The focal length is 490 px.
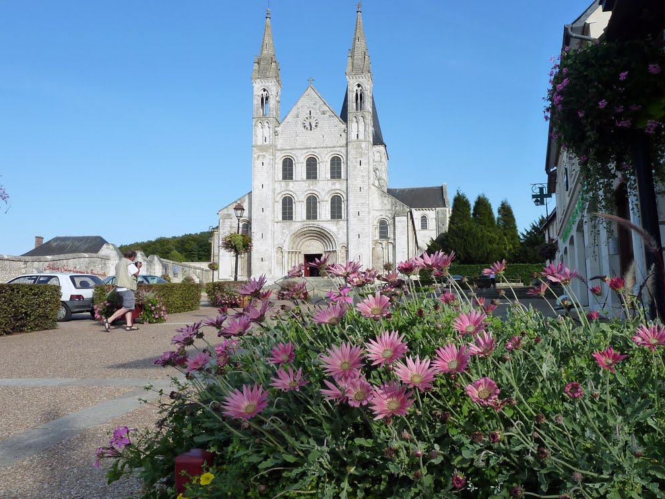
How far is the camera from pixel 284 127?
132ft

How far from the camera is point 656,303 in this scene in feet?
7.30

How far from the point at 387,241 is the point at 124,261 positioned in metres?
29.8

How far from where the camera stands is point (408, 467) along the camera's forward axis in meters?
1.65

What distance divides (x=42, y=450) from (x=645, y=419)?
349 centimetres

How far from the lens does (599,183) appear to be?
18.6 ft

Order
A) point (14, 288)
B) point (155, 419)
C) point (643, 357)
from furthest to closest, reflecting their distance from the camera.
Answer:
point (14, 288) → point (155, 419) → point (643, 357)

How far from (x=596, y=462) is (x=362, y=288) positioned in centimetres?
133

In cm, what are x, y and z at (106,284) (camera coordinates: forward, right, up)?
(1477, -688, -105)

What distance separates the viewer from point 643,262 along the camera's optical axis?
680 centimetres

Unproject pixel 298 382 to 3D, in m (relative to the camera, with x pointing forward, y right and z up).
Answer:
(1.62, -0.11, -0.44)

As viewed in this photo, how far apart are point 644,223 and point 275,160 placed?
3653 centimetres

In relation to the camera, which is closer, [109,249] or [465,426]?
[465,426]

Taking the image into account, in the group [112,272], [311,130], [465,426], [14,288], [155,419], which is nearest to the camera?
[465,426]

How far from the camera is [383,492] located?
5.67ft

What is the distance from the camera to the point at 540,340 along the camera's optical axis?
205 centimetres

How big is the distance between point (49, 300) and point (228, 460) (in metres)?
11.2

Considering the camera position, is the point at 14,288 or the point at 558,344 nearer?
the point at 558,344

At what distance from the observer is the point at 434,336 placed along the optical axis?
203 centimetres

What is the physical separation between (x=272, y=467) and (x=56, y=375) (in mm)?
5378

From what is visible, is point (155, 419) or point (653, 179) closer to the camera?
point (155, 419)

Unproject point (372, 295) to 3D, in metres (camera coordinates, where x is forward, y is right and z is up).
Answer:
(2.17, 0.18, -0.21)

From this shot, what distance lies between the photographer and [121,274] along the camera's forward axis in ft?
35.0
